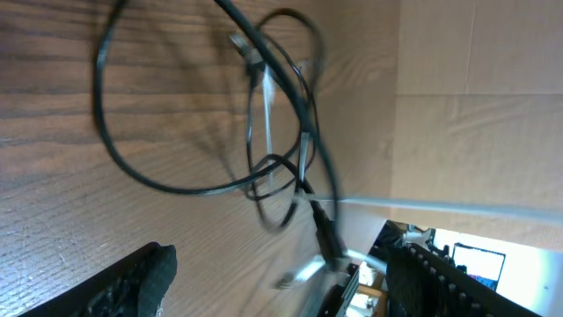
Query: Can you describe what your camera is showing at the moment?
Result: Dark cables hang in loops in front of a brown surface with a wood-like grain. Black gripper parts show along the bottom edge, and a pale, tile-like surface runs down the right side. The lower right corner has a cluttered background with some bright areas.
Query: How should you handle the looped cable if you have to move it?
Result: Grip it gently and move it slowly, without pulling hard or bending it sharply, so it doesn't snag or get damaged.
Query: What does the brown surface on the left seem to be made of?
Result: Wood, or something wood-look
Query: From where the camera stands, is the surface at (47, 115) or the point @ (476, 97) closer?
Result: surface at (47, 115)
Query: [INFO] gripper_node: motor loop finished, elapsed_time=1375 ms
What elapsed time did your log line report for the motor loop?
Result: 1375 ms
Query: Compare the surface at (115, 208) with the surface at (485, 13): which one is closer to the camera?
Result: surface at (115, 208)
Query: What depth does the camera see the surface at (69, 53) at? In mm, please. Leave out the unit.
Result: 155
